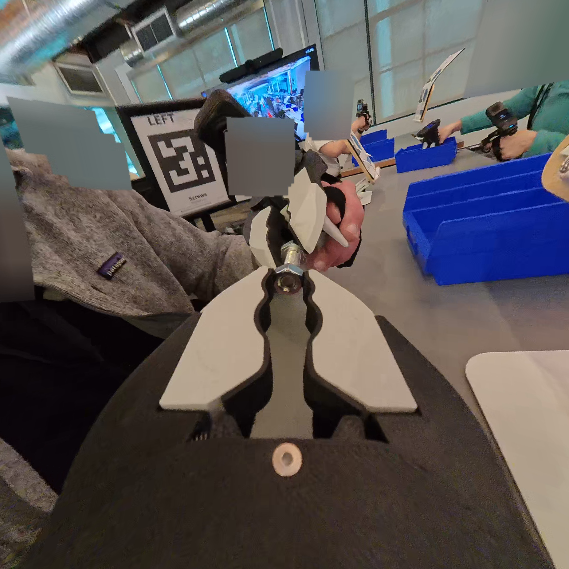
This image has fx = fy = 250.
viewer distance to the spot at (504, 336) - 26 cm
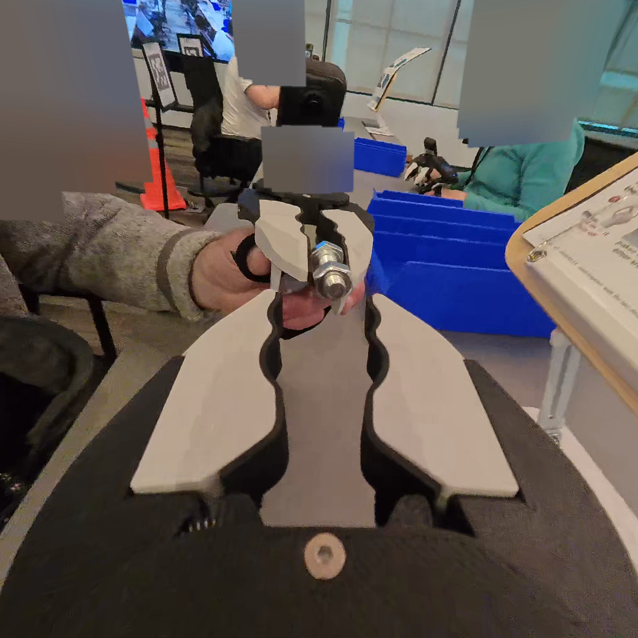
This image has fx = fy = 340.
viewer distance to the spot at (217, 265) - 29 cm
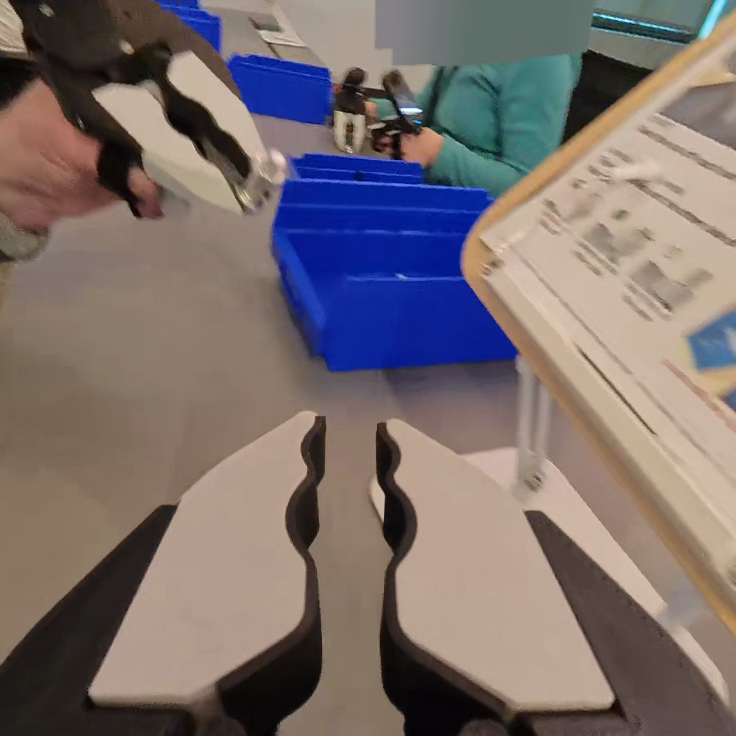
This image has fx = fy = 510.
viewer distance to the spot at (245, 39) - 222 cm
